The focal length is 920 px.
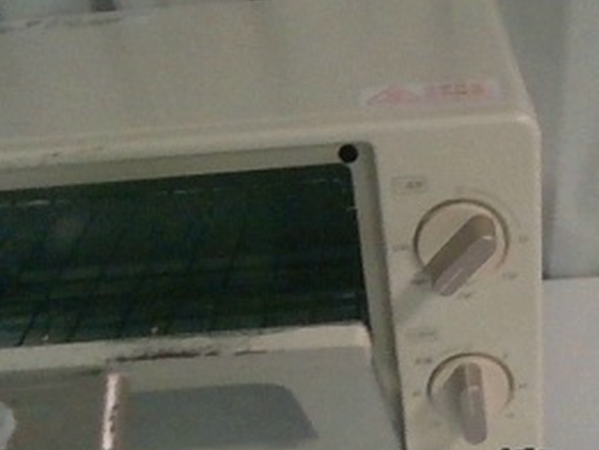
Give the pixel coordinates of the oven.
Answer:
(141, 92)

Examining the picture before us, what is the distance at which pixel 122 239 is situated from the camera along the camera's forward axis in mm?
561

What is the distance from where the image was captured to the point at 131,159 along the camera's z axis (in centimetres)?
35.4

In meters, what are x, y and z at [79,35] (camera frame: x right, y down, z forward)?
(-0.111, -0.097, 0.491)

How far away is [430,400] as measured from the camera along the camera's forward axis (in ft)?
1.290

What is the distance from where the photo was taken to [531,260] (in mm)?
354

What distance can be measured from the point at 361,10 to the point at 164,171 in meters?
0.170

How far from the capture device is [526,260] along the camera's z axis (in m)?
0.354

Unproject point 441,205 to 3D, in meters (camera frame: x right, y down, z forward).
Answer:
(0.055, -0.007, 0.348)

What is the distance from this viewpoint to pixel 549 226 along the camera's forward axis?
575mm

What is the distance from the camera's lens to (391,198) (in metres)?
0.348

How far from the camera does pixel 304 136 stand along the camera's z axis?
34.4cm
